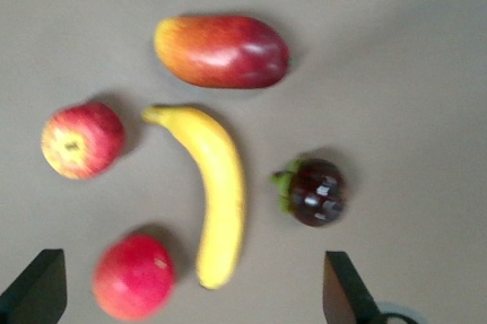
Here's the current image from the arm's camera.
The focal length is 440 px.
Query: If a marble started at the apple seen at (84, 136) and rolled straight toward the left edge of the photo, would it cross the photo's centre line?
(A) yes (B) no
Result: B
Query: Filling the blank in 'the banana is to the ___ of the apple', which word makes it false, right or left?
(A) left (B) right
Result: A
